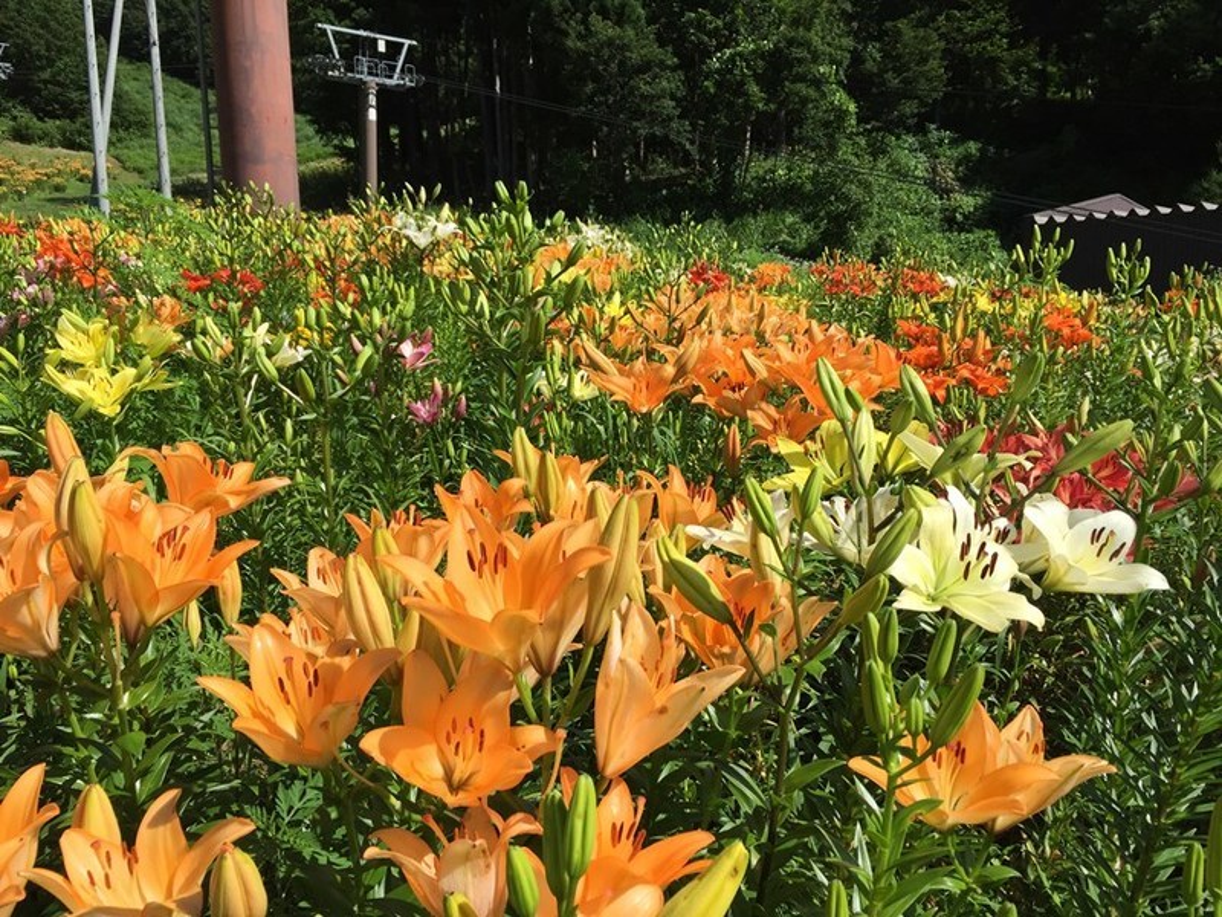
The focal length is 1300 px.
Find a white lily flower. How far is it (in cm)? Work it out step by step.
Location: (961, 569)
Edges: (920, 532), (1042, 625)
Size in the image = sqrt((1042 - 920)^2 + (625 - 532)^2) = 153 px
Actual size: about 11.2 cm
Depth = focal length * actual size / size in the image = 1300 * 11.2 / 153 = 95.2 cm
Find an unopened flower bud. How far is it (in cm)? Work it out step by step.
Location: (81, 521)
Edges: (71, 459), (92, 581)
Size in the image = sqrt((92 - 71)^2 + (581 - 459)^2) = 124 px
Actual size: about 8.0 cm
Depth = focal length * actual size / size in the image = 1300 * 8.0 / 124 = 83.9 cm
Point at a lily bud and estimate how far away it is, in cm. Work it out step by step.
Location: (614, 570)
Edges: (593, 644), (631, 499)
Size in the image = sqrt((631 - 593)^2 + (644 - 499)^2) = 150 px
Actual size: about 9.4 cm
Depth = focal length * actual size / size in the image = 1300 * 9.4 / 150 = 81.5 cm
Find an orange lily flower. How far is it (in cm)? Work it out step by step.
Location: (987, 772)
Edges: (853, 769), (1109, 766)
Size in the image = sqrt((1109 - 853)^2 + (769 - 766)^2) = 256 px
Actual size: about 16.6 cm
Depth = focal length * actual size / size in the image = 1300 * 16.6 / 256 = 84.3 cm
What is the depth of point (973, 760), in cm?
84.1
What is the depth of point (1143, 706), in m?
1.207
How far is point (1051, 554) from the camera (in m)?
1.012
